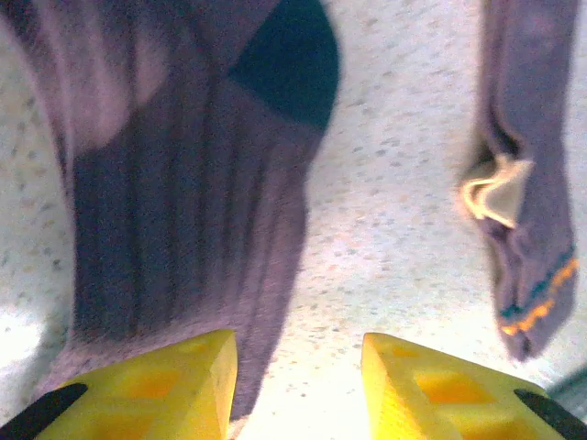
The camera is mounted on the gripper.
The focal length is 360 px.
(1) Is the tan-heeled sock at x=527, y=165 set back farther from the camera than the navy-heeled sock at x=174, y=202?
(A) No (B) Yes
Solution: B
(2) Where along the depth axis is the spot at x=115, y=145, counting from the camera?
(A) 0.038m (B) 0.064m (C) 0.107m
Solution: C
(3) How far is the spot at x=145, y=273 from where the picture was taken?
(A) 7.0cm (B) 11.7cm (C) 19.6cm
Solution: B
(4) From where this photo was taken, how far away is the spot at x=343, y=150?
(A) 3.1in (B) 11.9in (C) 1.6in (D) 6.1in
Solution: D
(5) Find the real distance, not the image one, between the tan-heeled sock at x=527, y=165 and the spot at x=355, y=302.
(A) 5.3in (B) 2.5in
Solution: A
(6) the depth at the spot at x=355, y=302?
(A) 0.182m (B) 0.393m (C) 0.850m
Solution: A
